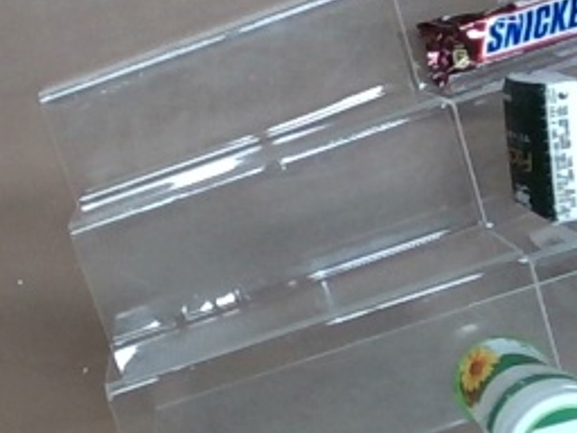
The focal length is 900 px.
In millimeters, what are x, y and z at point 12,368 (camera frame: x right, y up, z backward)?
(-189, -106, -602)

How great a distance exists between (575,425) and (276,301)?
0.871ft

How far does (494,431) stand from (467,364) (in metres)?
0.062

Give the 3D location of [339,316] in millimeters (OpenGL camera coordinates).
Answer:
(29, -60, -553)

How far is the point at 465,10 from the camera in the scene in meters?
0.583

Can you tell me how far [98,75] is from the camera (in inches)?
22.21

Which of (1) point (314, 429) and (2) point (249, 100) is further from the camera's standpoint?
(2) point (249, 100)

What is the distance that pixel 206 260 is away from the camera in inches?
23.47

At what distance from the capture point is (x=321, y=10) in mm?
571

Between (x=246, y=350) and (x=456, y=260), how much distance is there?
146mm

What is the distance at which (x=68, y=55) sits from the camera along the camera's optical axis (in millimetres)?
562

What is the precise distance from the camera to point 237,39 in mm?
568

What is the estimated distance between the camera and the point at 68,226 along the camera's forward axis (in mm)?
583

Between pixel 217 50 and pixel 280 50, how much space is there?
0.040 m

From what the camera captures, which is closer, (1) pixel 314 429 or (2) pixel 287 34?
(1) pixel 314 429

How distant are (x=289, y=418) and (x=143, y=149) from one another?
191 millimetres

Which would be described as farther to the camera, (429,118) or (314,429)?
(429,118)

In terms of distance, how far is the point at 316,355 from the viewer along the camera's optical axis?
0.585 metres

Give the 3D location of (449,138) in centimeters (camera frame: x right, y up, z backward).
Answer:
(10.2, 5.1, -60.1)

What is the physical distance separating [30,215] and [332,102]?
0.212m

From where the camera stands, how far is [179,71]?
56.8 cm
